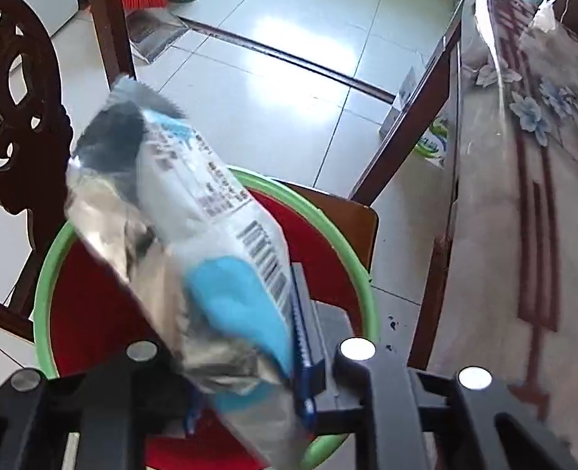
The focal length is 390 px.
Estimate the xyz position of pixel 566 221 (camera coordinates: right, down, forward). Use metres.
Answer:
(0.230, -0.002, 0.263)

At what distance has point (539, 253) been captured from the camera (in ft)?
0.788

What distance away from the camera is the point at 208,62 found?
51.06 inches

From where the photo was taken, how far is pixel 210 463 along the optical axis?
218 mm

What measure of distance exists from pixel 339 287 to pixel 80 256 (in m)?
0.200

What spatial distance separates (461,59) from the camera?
0.397 meters

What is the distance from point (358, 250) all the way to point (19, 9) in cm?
53.2

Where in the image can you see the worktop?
[528,223]

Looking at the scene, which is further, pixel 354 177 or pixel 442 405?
pixel 354 177

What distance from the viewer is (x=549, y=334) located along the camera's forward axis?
21.2 centimetres

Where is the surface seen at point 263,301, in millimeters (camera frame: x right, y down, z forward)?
(-5, 14, 83)

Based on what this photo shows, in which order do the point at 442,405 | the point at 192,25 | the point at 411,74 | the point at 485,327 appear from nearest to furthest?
1. the point at 442,405
2. the point at 485,327
3. the point at 411,74
4. the point at 192,25

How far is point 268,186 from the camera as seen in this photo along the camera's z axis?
31.0 centimetres

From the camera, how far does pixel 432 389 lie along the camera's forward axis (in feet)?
0.254

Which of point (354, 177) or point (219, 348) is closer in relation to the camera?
point (219, 348)

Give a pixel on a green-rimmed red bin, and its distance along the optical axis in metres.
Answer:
[80,306], 0.277 metres

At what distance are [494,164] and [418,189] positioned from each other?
977 mm

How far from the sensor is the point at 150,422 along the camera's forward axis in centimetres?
6.9

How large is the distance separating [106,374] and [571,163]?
1.312 ft
